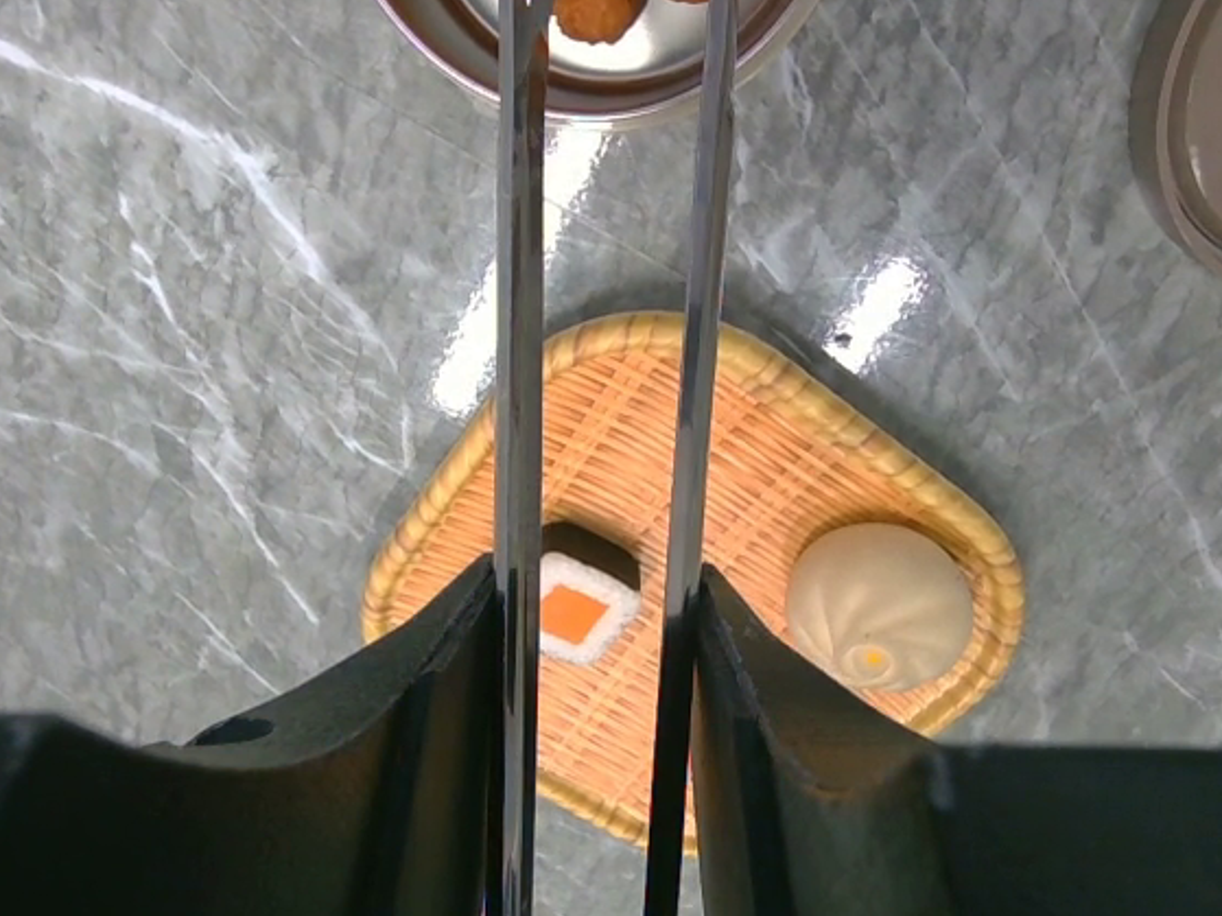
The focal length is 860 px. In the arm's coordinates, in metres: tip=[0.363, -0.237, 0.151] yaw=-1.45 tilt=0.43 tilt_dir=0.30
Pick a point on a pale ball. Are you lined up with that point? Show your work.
Pale ball: at (877, 602)
Going straight down, the gripper lands at: (654, 361)
Error right in the picture ≈ 0.070 m
Error up in the picture ≈ -0.067 m
Picture right, in the arm's axes = (cos(yaw), sin(yaw)) = (cos(-1.45), sin(-1.45)) = (0.121, -0.993)
Picture up, in the arm's axes = (-sin(yaw), cos(yaw)) = (0.993, 0.121)
Move = error right × picture right + error up × picture up = 0.070 × (0.121, -0.993) + (-0.067) × (0.993, 0.121) = (-0.058, -0.078) m
New position = tip + move = (0.363, -0.237) + (-0.058, -0.078) = (0.305, -0.315) m
Distance to move = √((-0.058)² + (-0.078)²) = 0.097 m
Lined up (within 0.02 m)? 0.097 ≥ 0.02, so no
